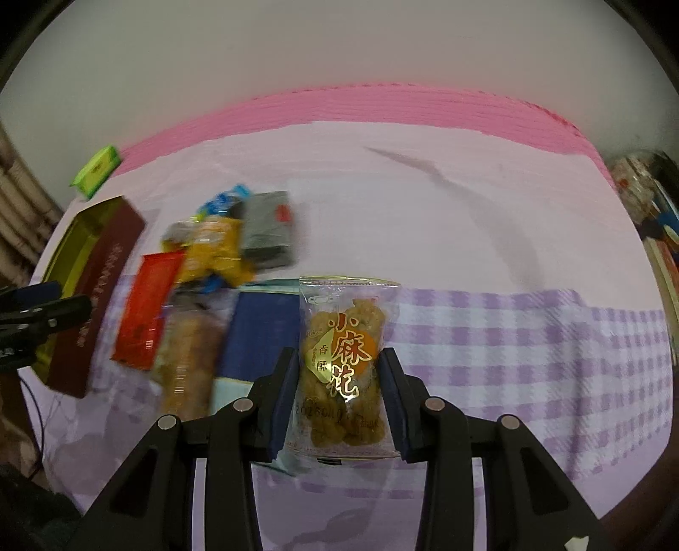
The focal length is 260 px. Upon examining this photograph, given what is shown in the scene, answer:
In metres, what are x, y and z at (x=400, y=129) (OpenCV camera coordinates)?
(0.080, -0.198, 0.281)

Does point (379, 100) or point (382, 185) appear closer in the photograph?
point (382, 185)

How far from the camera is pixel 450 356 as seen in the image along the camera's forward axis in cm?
15.6

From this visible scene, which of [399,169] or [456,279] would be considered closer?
[456,279]

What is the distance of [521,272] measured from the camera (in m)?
0.173

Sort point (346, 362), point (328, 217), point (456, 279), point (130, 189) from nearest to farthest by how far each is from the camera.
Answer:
point (346, 362) < point (456, 279) < point (328, 217) < point (130, 189)

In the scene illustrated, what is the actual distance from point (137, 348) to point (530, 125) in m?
0.572

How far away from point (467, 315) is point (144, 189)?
48.7 cm

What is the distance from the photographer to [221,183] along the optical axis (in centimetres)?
28.2

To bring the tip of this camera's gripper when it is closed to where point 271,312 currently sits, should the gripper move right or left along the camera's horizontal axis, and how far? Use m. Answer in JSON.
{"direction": "left", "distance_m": 0.045}

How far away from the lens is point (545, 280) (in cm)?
16.6

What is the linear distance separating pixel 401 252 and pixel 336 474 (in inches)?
6.47

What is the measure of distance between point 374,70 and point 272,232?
1.122 feet

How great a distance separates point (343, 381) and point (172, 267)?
196mm

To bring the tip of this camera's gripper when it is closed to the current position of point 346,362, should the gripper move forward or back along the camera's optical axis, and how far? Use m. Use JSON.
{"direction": "back", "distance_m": 0.021}

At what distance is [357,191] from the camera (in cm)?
23.5

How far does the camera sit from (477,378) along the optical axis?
0.476ft

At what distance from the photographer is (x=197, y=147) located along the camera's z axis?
354 mm

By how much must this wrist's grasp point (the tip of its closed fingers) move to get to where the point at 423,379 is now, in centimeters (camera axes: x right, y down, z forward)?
(5.3, 2.2, 2.3)

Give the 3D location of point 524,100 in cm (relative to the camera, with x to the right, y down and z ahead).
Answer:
(33.5, -33.3, 28.7)

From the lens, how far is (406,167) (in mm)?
245

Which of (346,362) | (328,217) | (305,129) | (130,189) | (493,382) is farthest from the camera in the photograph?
(130,189)

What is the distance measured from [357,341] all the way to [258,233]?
0.124m

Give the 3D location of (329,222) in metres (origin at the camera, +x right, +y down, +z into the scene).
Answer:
(-0.007, -0.055, 0.222)

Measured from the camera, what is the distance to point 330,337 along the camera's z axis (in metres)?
0.112

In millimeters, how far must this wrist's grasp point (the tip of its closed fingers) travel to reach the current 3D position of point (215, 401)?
90
